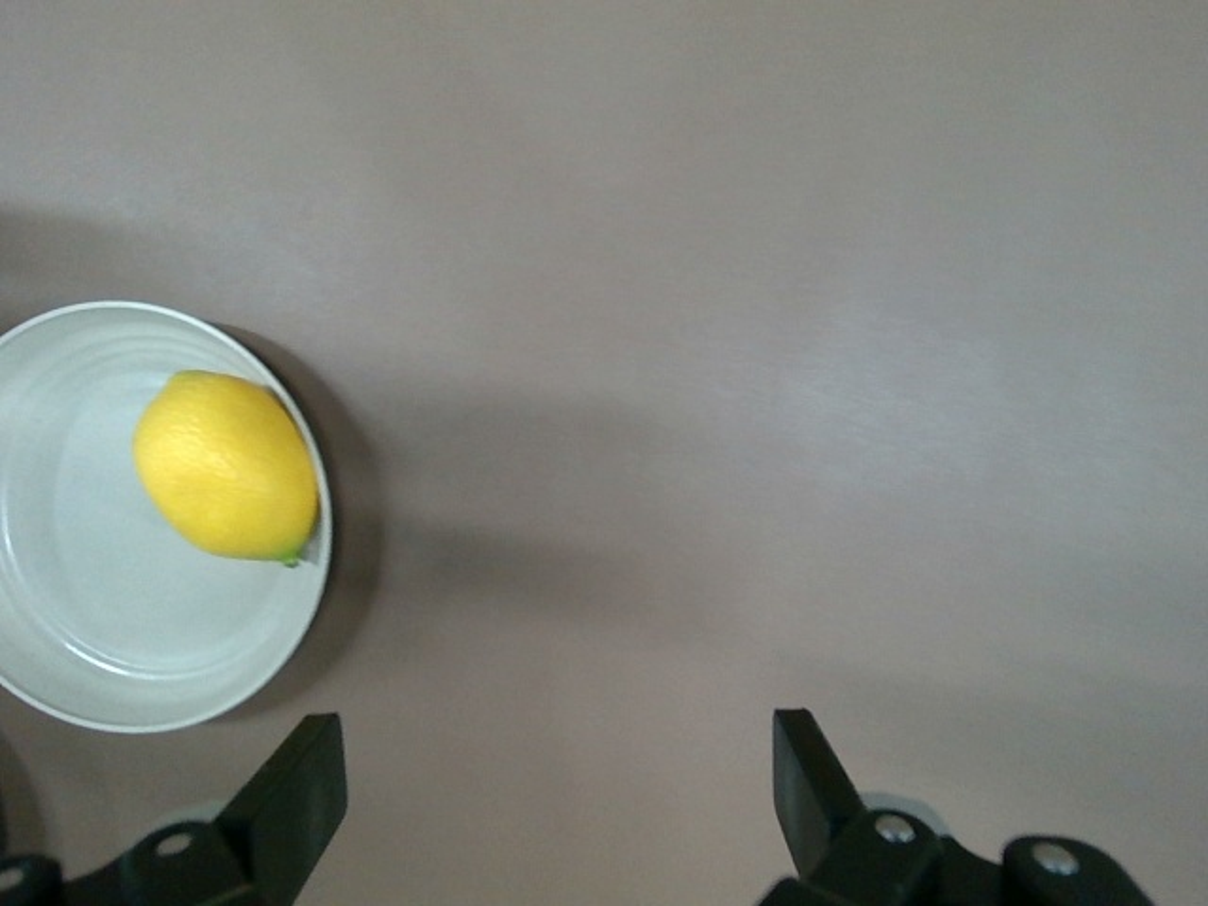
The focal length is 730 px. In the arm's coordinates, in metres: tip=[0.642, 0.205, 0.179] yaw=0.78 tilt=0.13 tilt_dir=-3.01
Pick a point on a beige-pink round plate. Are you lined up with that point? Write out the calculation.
Beige-pink round plate: pixel (114, 652)
Spot straight below the gripper: (620, 570)
Gap right in the image ≈ -0.247 m
Gap up in the image ≈ -0.040 m
Image right, in the arm's axes = (cos(yaw), sin(yaw)) = (cos(0.78), sin(0.78)) = (0.711, 0.703)
Image up, in the arm's axes = (-sin(yaw), cos(yaw)) = (-0.703, 0.711)
Move = gap right * image right + gap up * image up = -0.247 * (0.711, 0.703) + (-0.040) * (-0.703, 0.711) = (-0.147, -0.202) m
Target = tip + move = (0.642, 0.205) + (-0.147, -0.202) = (0.495, 0.003) m
Distance to move = sqrt((-0.147)^2 + (-0.202)^2) = 0.250 m
Lined up (within 0.02 m)? 0.250 >= 0.02, so no
